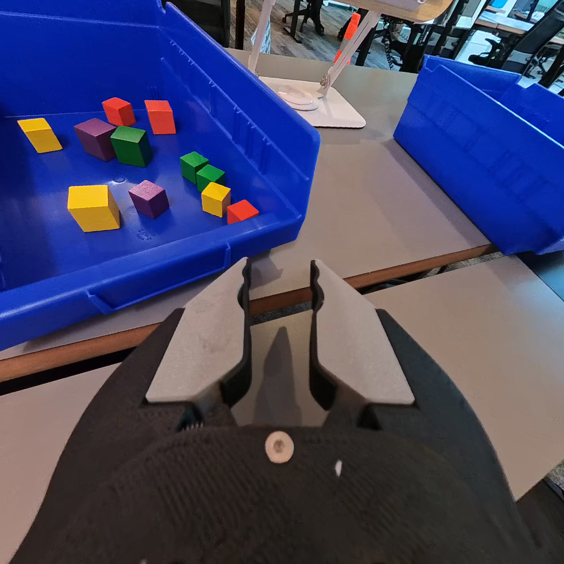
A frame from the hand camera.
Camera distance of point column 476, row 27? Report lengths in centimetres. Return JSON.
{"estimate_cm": 227.8}
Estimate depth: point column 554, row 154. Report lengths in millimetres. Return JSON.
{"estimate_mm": 225}
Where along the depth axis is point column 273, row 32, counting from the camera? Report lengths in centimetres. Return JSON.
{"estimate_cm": 340.5}
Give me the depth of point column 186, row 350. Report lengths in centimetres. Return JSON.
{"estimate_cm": 7.5}
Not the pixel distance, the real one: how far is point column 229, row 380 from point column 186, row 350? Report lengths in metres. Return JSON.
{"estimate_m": 0.018}
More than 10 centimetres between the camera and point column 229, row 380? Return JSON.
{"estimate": false}
